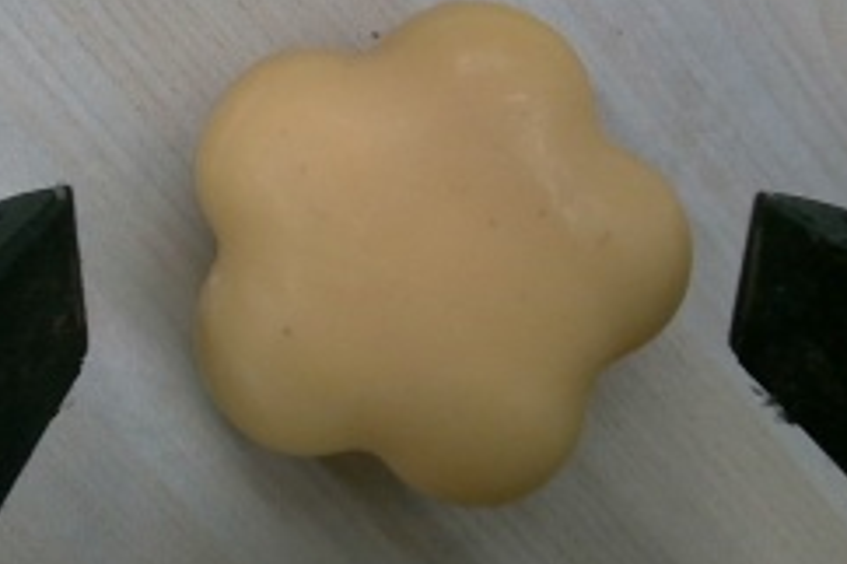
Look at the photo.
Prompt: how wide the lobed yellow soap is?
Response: around 0.059 m

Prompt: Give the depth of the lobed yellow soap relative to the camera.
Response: around 0.091 m

